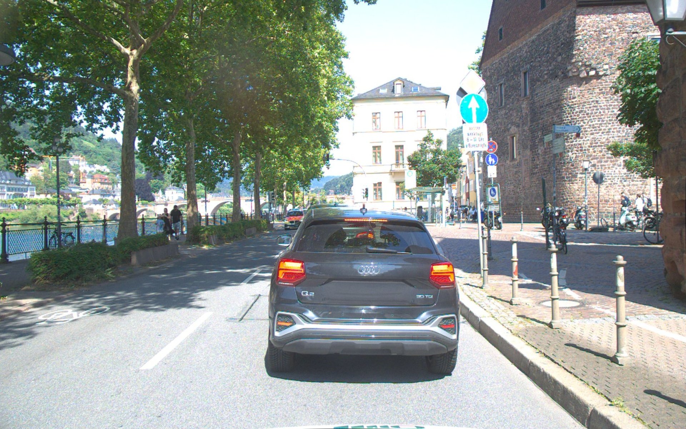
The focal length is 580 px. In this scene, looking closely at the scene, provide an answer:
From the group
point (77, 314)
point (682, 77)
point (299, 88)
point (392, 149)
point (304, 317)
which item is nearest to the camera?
point (304, 317)

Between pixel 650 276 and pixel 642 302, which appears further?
pixel 650 276

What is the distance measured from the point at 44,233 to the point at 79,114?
9031mm

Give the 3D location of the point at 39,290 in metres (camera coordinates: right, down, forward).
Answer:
(-6.26, 1.53, 11.70)

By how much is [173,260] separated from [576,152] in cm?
3026

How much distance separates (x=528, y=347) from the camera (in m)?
5.97

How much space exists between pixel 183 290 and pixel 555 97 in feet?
120

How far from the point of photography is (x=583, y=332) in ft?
20.4

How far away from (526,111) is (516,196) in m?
6.74

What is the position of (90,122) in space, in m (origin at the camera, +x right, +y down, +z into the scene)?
(-11.63, -3.82, 26.00)

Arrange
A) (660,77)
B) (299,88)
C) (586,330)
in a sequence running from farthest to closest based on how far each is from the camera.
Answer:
(299,88) → (660,77) → (586,330)

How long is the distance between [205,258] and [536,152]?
3195cm

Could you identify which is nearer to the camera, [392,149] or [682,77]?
[682,77]

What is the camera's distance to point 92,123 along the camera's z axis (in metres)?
26.1

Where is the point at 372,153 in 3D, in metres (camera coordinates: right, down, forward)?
(2.81, -6.58, 69.18)

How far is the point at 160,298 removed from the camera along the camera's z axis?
10.3m

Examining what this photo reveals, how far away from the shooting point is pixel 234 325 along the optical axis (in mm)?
7454

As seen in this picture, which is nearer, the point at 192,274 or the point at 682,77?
the point at 682,77

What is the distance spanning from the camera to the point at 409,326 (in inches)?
191

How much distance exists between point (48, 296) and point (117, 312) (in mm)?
3019

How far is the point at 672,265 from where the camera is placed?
313 inches

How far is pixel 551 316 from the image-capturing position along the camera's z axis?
702 centimetres

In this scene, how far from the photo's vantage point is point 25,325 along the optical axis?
837 cm
